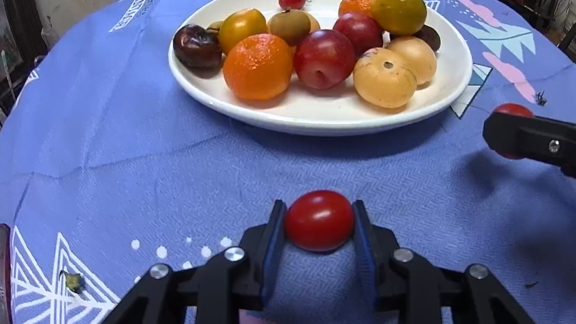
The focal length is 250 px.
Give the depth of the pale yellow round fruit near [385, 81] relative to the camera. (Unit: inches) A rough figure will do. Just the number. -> 6
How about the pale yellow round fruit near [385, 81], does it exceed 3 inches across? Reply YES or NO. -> NO
